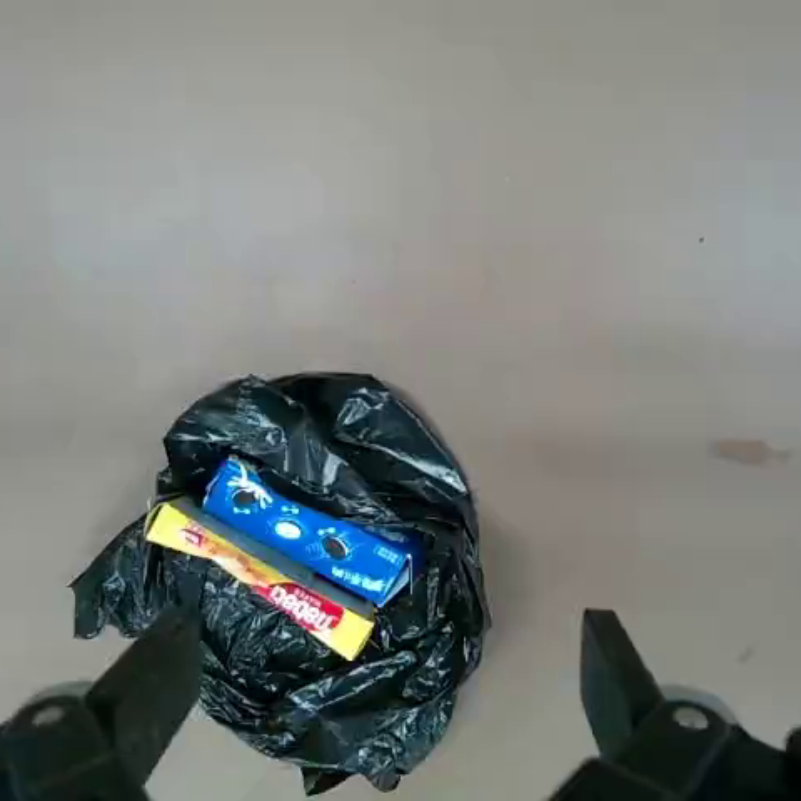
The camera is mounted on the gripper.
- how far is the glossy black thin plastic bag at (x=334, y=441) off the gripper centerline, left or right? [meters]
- left: 0.073 meters
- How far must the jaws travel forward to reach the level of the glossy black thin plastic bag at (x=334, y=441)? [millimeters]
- approx. 362 millimeters
